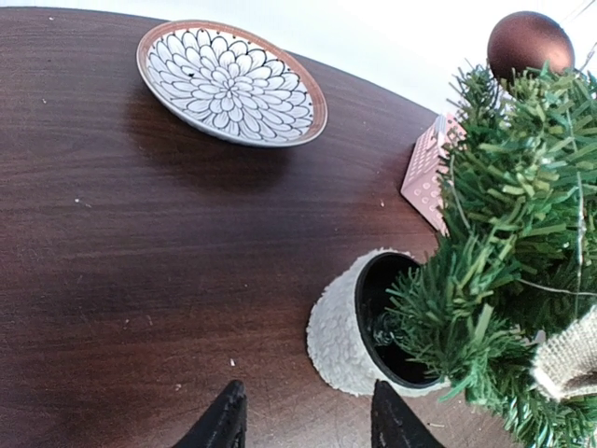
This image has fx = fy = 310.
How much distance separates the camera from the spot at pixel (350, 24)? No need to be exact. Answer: 0.46 m
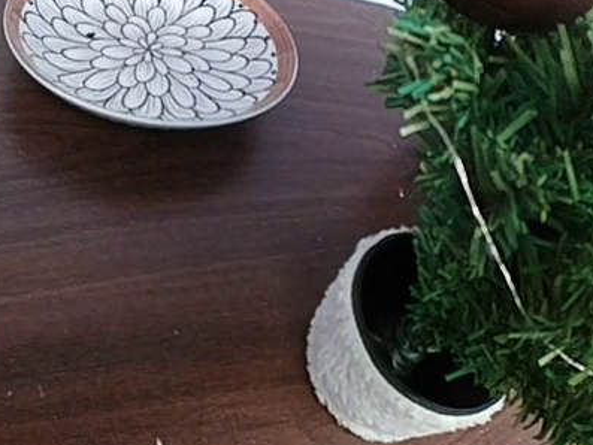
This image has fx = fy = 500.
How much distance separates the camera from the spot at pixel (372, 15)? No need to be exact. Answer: 0.55 m
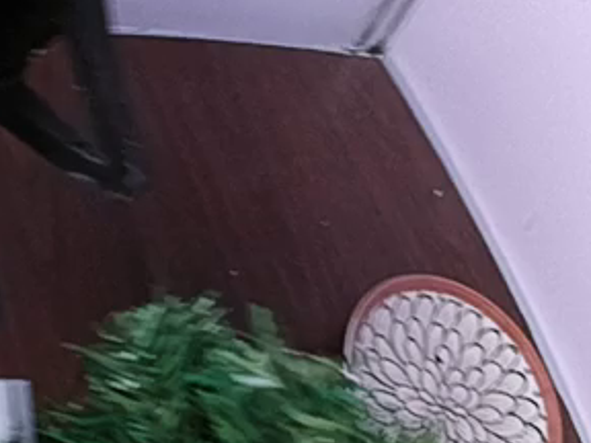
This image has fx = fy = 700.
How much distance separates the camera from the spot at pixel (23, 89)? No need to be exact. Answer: 0.22 m
